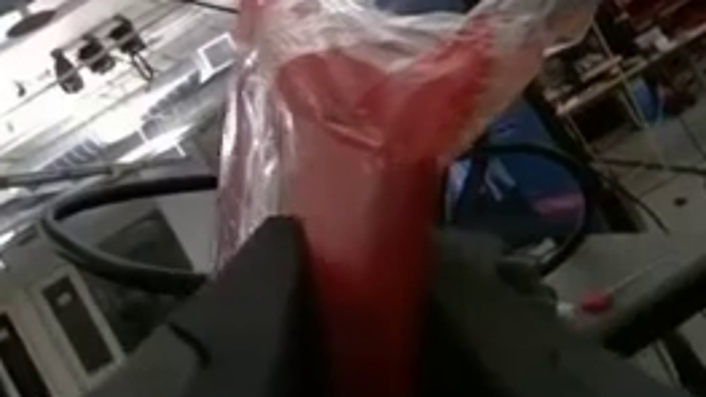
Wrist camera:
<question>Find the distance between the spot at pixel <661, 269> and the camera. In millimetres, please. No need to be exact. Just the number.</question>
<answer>1189</answer>
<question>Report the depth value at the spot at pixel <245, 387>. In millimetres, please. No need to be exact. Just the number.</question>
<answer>66</answer>
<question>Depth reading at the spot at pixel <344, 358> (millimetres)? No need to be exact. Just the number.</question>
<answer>88</answer>
